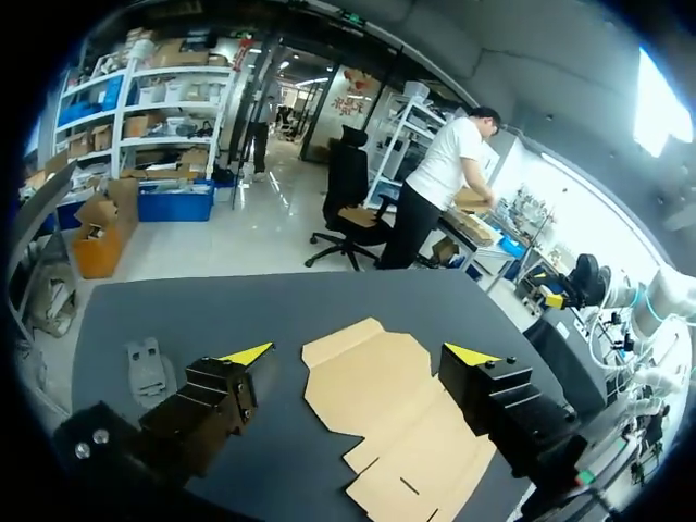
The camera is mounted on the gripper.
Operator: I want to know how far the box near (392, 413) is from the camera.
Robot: Approx. 31.4 cm.
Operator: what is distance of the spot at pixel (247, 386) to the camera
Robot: Approx. 7.8 cm.
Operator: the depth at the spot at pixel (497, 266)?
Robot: Approx. 336.5 cm.
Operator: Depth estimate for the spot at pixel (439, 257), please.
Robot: Approx. 212.7 cm.
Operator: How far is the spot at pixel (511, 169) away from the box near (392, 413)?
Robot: Approx. 505.9 cm.
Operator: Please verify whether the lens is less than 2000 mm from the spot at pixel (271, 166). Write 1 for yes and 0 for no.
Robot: 0
